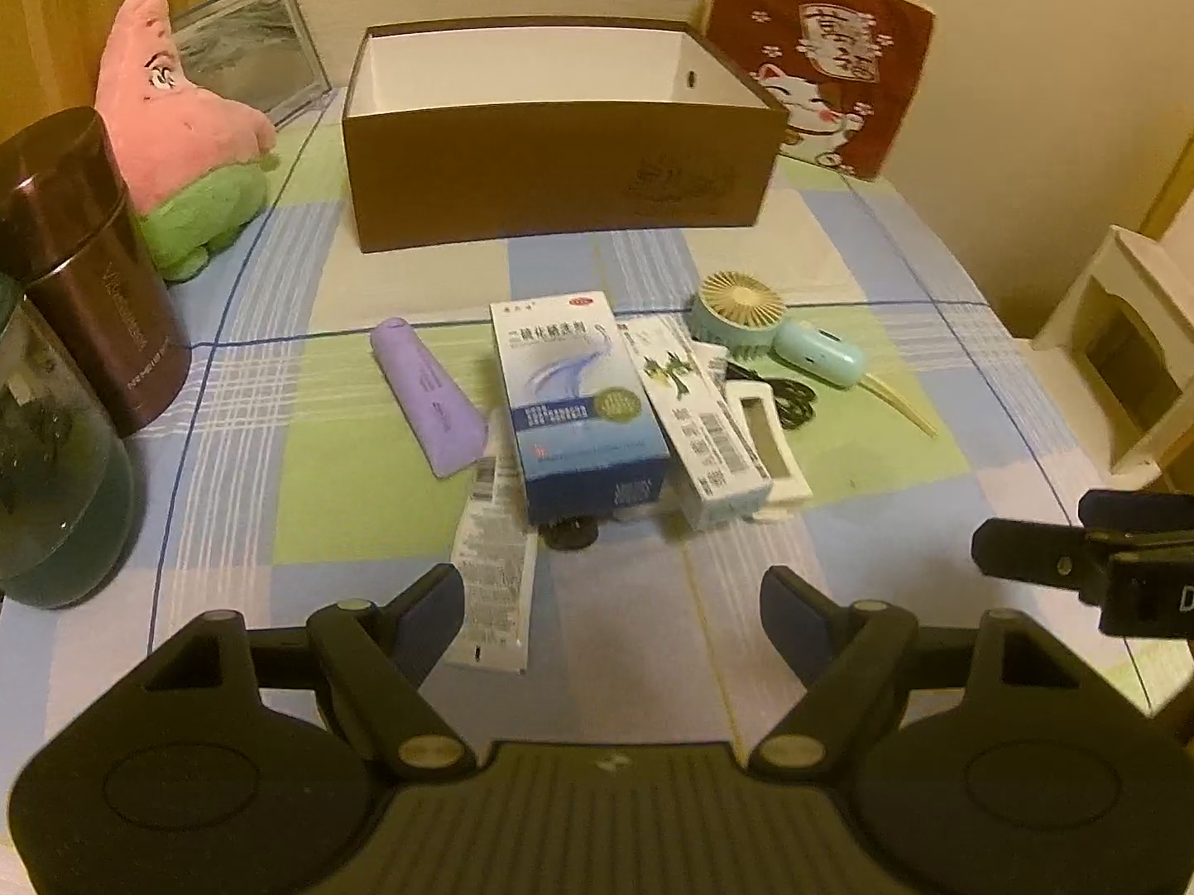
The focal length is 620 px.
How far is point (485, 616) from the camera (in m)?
0.283
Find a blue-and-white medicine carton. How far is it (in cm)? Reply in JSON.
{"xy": [582, 405], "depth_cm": 28.5}
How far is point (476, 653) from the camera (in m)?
0.273
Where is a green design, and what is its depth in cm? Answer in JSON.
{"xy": [678, 375], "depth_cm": 32.8}
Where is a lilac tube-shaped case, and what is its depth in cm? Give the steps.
Location: (425, 397)
Edges: (399, 408), (454, 380)
Apparent size = √((454 − 399)² + (408 − 380)²) = 62 px
Real size ≈ 3.7 cm
Distance from the camera = focal length × real size / apparent size = 620 × 3.7 / 62 = 37.0 cm
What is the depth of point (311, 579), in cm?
28.5
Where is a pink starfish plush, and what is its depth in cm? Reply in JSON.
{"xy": [187, 139], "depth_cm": 33.6}
